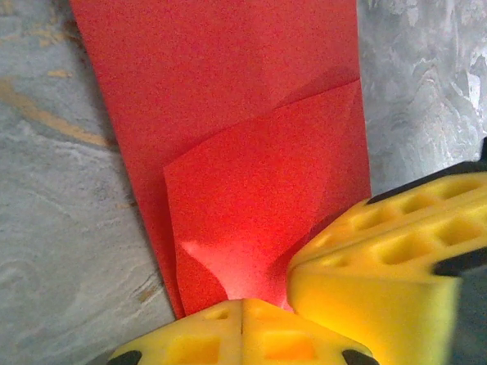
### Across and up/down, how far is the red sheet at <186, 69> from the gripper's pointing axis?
1.3 cm to the left; 6.6 cm up

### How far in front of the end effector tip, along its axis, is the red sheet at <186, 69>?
0.9 cm

